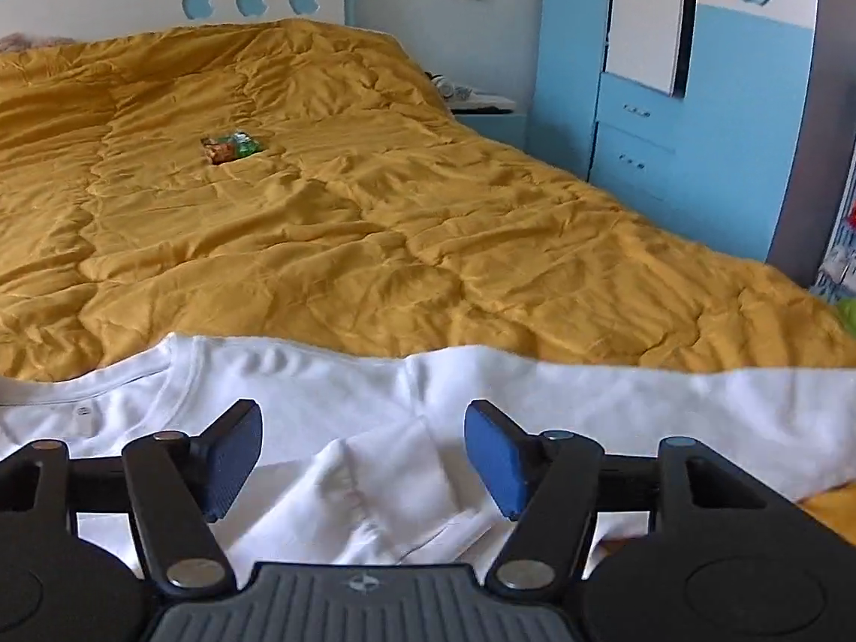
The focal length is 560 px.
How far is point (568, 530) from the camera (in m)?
0.069
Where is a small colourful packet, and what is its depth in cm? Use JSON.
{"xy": [231, 147], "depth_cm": 97.5}
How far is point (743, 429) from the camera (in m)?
0.324
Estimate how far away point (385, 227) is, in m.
0.652
